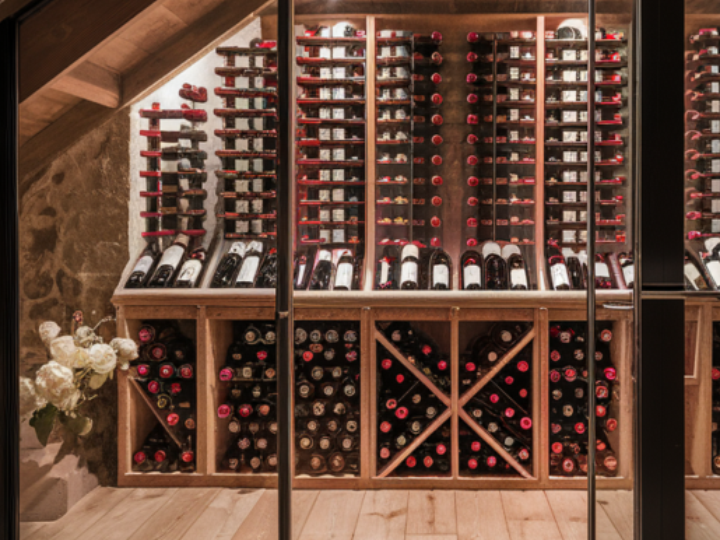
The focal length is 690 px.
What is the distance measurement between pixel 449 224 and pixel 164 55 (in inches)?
66.0

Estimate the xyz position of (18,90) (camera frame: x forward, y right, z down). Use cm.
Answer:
(270, -123, -67)

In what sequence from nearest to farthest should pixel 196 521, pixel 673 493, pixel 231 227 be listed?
pixel 673 493
pixel 196 521
pixel 231 227

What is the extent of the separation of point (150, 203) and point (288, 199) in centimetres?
154

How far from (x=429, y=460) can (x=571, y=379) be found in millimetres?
787

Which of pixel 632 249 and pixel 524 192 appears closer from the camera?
pixel 632 249

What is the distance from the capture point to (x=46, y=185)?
3.67m

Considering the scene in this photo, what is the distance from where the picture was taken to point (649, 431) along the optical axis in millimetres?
2297

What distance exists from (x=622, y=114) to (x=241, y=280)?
2.06 m

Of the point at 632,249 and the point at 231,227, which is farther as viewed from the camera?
the point at 231,227

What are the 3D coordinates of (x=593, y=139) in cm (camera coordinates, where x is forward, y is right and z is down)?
(230, 82, -46)

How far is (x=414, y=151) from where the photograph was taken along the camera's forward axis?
3.67m

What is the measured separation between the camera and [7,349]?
263cm

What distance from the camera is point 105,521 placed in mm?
3133

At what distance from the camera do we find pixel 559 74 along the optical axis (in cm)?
347

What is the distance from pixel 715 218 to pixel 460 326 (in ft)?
4.70

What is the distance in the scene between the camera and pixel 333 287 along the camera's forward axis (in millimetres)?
3382

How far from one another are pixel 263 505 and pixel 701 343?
206 centimetres

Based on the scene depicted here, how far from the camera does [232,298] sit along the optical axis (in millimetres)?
3360

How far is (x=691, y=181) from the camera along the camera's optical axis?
7.92 ft

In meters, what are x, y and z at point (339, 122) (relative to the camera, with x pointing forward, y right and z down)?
(3.57, -0.10, -0.77)

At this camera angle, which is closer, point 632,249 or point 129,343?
point 632,249

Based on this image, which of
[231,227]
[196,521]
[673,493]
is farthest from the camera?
[231,227]
